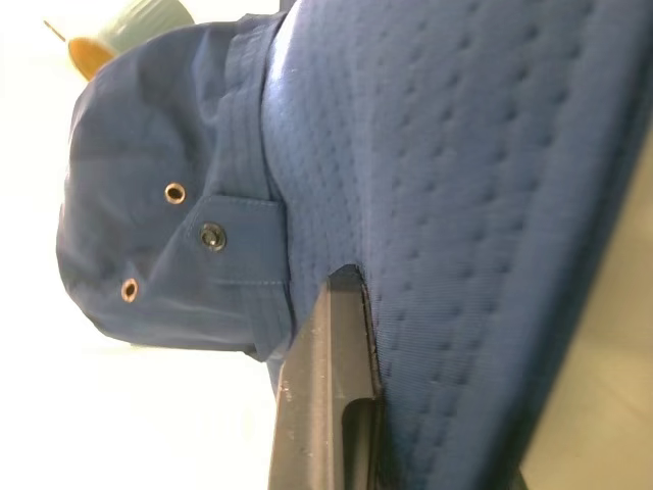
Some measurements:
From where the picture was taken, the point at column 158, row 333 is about 164mm away.
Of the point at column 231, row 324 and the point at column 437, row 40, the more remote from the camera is the point at column 231, row 324.
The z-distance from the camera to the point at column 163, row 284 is 146mm.
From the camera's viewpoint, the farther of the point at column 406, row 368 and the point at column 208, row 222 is the point at column 208, row 222.
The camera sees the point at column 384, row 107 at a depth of 68mm.
